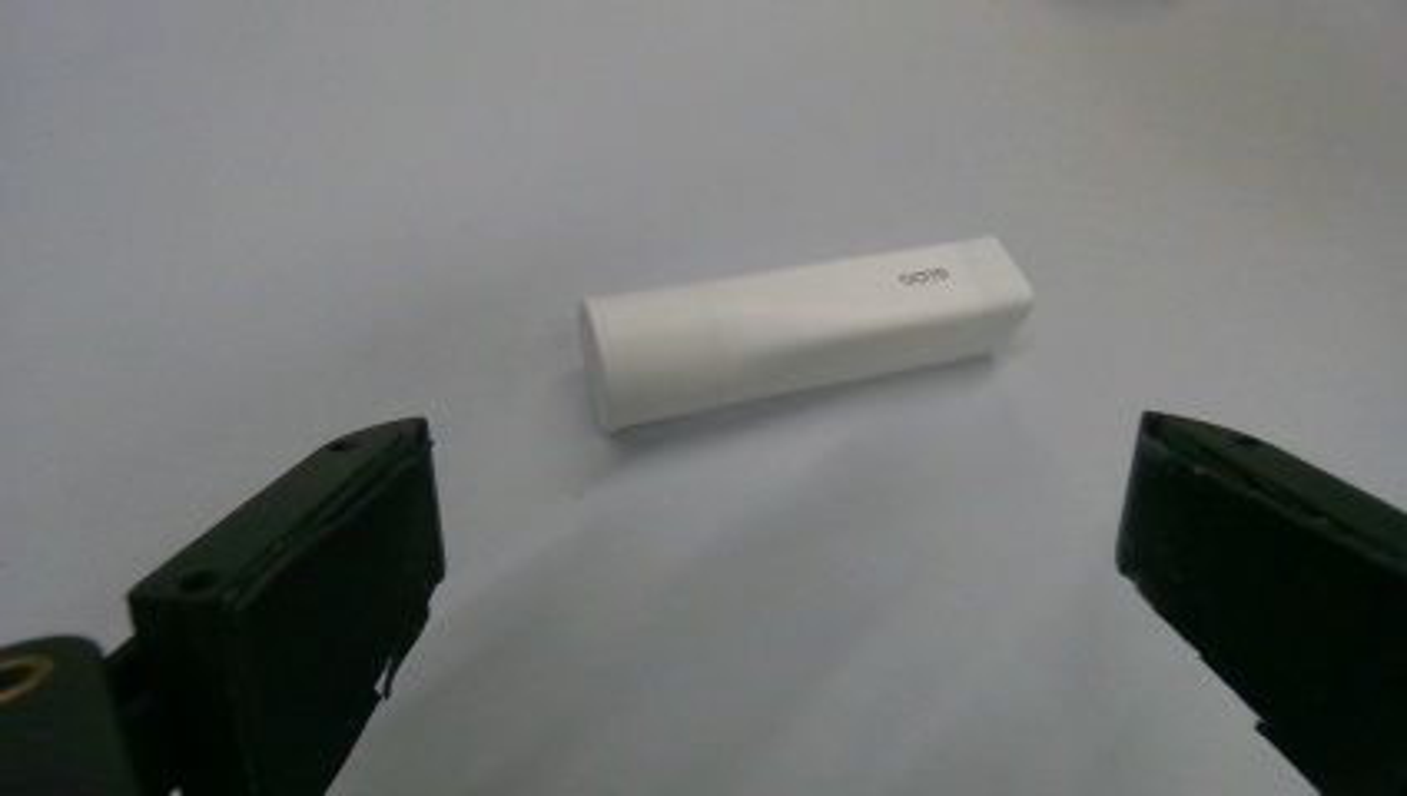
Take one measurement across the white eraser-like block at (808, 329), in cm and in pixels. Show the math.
Real size ≈ 2.3 cm
Endpoints: (796, 268), (820, 385)
Size in the image = √((820 - 796)² + (385 - 268)²) = 119 px
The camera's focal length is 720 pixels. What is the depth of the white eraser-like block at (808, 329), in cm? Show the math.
Depth = focal length × real size / size in the image = 720 × 2.3 / 119 = 13.9 cm
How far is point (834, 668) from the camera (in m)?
0.123
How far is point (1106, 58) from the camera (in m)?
0.233
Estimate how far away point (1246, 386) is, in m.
0.164
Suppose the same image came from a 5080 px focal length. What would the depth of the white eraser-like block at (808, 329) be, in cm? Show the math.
Depth = focal length × real size / size in the image = 5080 × 2.3 / 119 = 98.2 cm
